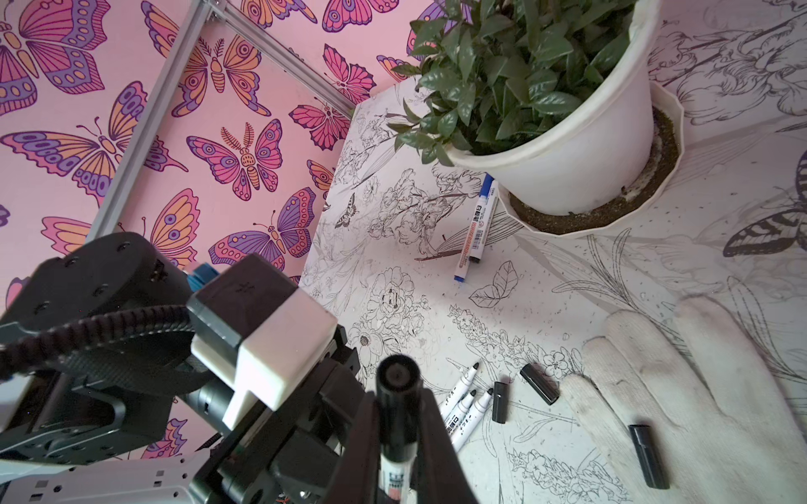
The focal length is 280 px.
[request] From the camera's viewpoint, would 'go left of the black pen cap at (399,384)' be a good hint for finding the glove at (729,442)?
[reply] no
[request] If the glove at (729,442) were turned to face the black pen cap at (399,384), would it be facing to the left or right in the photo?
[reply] left
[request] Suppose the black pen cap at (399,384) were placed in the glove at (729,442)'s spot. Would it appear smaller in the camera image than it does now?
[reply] yes
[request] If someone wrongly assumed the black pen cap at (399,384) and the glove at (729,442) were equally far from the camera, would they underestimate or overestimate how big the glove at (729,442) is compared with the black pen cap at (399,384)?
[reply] underestimate
